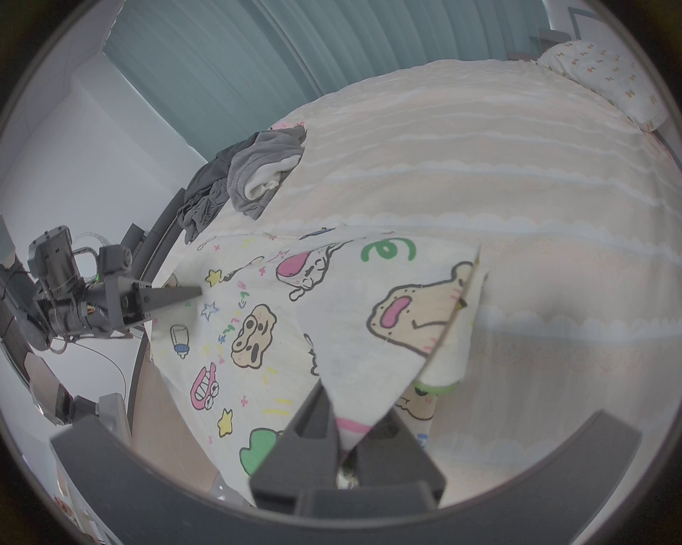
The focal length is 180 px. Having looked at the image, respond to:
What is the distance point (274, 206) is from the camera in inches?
11.30

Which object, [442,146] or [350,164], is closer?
[442,146]

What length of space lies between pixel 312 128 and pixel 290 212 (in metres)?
0.39

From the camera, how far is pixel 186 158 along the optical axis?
1507mm

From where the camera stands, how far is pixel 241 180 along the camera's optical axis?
11.00 inches

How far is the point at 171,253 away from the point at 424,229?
87.9 centimetres

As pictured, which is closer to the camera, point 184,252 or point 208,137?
point 184,252

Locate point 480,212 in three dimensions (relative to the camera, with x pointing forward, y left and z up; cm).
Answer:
(12.4, -11.4, 5.0)

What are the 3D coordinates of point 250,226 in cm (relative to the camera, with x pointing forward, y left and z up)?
(30.1, 15.9, 8.3)

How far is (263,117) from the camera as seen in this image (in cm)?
123.1

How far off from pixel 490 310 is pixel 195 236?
0.67m

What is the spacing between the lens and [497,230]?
111 millimetres

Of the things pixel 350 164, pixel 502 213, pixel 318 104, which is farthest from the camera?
pixel 318 104

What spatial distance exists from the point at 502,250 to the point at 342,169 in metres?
0.22

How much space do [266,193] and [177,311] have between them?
9.44 inches

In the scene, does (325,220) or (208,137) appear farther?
(208,137)

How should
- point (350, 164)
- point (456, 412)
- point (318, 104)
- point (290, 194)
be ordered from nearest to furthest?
1. point (456, 412)
2. point (350, 164)
3. point (290, 194)
4. point (318, 104)

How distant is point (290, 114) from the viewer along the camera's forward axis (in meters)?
0.95

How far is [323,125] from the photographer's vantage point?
1.388 feet

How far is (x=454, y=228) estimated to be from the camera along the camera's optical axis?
129 mm

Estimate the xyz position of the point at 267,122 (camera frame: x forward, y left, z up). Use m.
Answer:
(1.272, 0.646, 1.335)

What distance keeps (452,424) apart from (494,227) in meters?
0.14

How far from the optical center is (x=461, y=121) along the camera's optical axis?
0.19 m
